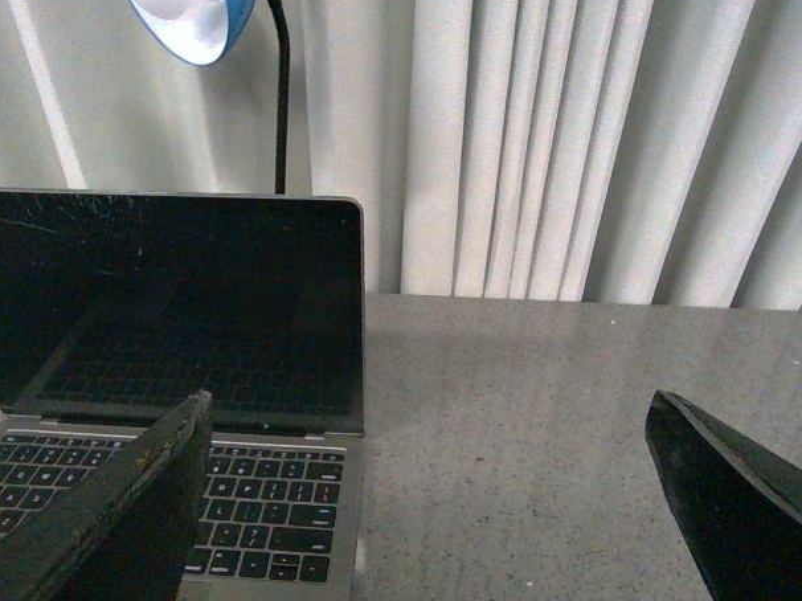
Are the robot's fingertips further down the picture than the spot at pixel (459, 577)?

No

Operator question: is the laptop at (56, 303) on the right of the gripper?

No

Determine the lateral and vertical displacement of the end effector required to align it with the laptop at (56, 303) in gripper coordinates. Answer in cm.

left 23.1 / down 11.9

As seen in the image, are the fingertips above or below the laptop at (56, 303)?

Below

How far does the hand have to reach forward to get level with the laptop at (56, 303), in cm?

23.0

